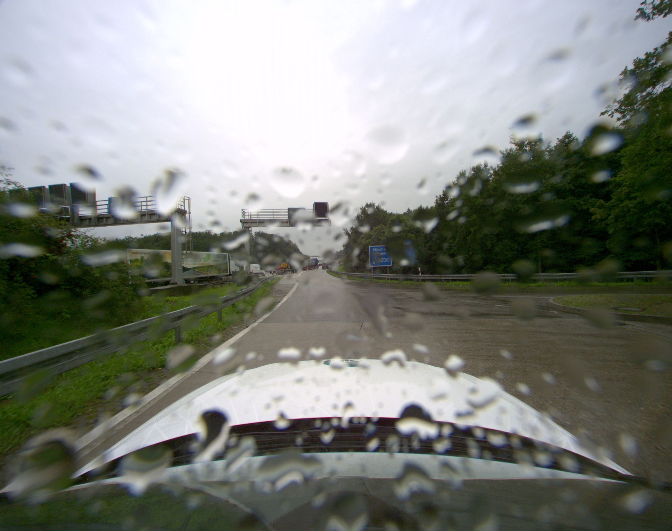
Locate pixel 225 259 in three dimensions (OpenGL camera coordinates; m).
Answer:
(-14.98, 0.62, -32.71)

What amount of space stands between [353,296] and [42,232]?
1045 centimetres

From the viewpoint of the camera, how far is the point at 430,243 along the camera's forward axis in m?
43.1

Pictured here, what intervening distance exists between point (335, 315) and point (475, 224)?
3120cm

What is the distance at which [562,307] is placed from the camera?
7793 millimetres

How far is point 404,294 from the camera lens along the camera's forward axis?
43.7 ft

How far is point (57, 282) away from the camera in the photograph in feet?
19.9

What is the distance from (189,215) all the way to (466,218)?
94.2 feet

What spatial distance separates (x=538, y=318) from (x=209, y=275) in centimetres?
3090

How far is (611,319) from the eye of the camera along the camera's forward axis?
662 cm

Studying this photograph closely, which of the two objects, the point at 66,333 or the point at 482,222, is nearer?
the point at 66,333

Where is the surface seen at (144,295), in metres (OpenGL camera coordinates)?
(-5.65, -0.90, -7.22)

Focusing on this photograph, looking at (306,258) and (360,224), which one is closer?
(360,224)

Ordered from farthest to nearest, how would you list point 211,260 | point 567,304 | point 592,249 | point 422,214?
point 422,214 → point 211,260 → point 592,249 → point 567,304

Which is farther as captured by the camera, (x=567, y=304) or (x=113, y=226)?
(x=113, y=226)

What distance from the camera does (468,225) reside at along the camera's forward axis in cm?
2901

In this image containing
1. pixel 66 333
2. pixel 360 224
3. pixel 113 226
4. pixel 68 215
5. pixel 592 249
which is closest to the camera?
pixel 66 333

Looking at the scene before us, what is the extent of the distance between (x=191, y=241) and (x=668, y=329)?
76.7 ft

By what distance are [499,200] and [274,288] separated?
2572cm

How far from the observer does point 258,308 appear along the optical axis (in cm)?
941

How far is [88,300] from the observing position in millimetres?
6265

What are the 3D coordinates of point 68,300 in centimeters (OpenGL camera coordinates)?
(-635, -85, -587)

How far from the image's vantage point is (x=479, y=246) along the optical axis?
27.9 meters
